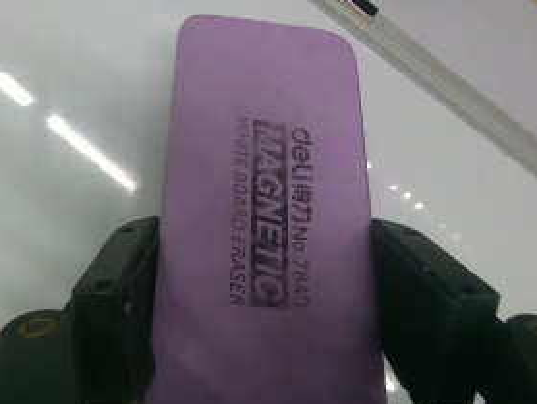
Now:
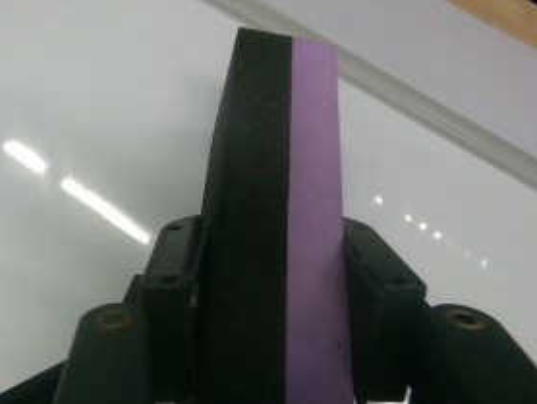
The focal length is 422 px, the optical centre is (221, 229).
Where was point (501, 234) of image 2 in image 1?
out of view
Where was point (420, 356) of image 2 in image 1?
on the gripper
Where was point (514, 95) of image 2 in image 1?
out of view
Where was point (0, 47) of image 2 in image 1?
[121, 72]
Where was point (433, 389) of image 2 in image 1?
on the gripper
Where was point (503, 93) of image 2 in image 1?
out of view
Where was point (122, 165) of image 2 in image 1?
hidden
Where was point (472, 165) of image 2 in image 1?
out of view
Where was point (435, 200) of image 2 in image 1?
out of view
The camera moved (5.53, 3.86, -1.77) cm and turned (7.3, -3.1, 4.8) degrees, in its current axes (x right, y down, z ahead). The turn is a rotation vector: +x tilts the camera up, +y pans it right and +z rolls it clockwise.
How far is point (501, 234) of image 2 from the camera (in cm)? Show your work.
Match in image 1: out of view, so can't triangulate
Depth ≈ 16.3 cm
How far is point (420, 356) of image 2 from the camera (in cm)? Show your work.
Match in image 1: it moves with the camera, so can't triangulate
Depth ≈ 7.0 cm
